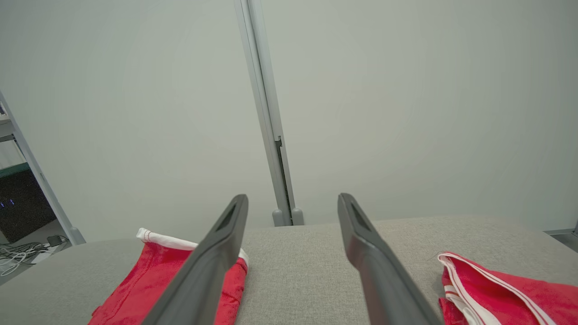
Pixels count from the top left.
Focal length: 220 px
Query: how far is pixel (x=332, y=308) from pixel (x=364, y=225) in real life
No need to be exact.
Result: 211 mm
Query: Ranking pixel (x=280, y=117) and pixel (x=364, y=225) by distance from the camera, which comes out farther?
Result: pixel (x=280, y=117)
Query: What depth would a depth sensor at the camera report for pixel (x=332, y=308)? No need to be exact.
Result: 255 mm
Query: Say the depth of pixel (x=307, y=136). No need to be exact.
Result: 697 mm
Query: Please estimate how far pixel (x=307, y=136) lies from pixel (x=533, y=67). No need to be exact.
Result: 623 mm
Query: Give an estimate of the distance between pixel (x=380, y=29) and pixel (x=514, y=95). No need to be exact.
Result: 407 mm
Query: How far does pixel (x=533, y=67) lie from the point of view of this shot? No need to be exact.
Result: 542 mm
